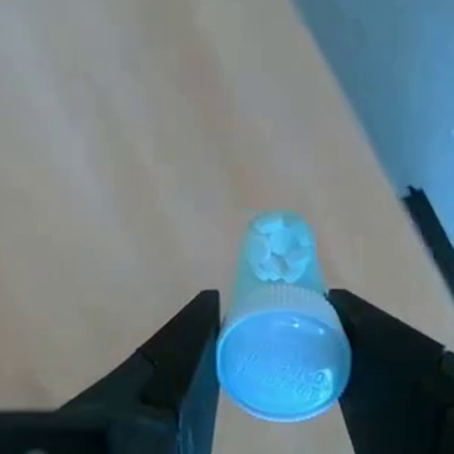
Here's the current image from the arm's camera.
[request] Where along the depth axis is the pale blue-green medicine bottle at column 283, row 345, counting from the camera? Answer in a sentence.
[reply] The distance between the lens and the pale blue-green medicine bottle at column 283, row 345 is 3.4 in.
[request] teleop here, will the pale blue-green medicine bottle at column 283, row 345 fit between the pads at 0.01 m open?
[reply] no
